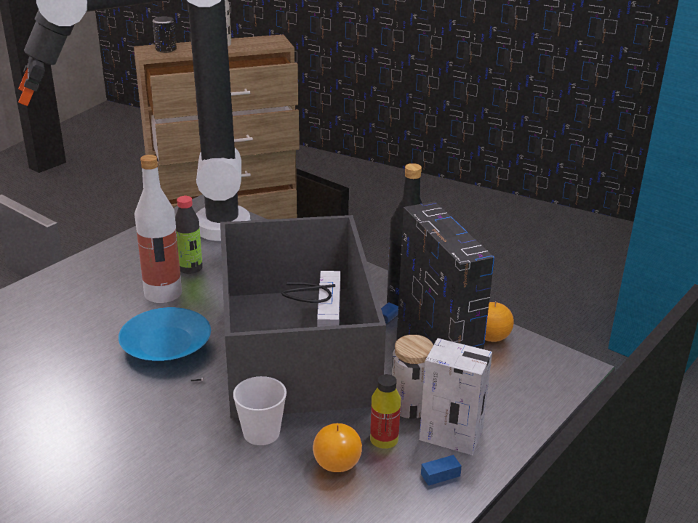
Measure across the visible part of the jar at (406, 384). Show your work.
True span ≈ 14.1 cm
Edges: (401, 415), (415, 335)
Apparent span = sqrt((415 - 401)^2 + (415 - 335)^2) = 81 px
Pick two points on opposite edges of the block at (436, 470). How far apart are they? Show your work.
True span ≈ 6.2 cm
Edges: (422, 475), (460, 464)
Apparent span = sqrt((460 - 422)^2 + (475 - 464)^2) = 40 px
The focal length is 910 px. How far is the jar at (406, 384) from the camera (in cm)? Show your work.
Distance = focal length * true span / apparent span = 910 * 14.1 / 81 = 158.4 cm
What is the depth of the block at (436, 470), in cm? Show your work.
Distance = focal length * true span / apparent span = 910 * 6.2 / 40 = 141.1 cm
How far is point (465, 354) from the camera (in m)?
1.42
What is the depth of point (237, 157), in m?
2.02
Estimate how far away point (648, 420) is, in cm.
149.8
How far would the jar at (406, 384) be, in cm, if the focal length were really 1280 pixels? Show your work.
Distance = focal length * true span / apparent span = 1280 * 14.1 / 81 = 222.8 cm
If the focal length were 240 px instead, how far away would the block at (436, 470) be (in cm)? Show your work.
Distance = focal length * true span / apparent span = 240 * 6.2 / 40 = 37.2 cm
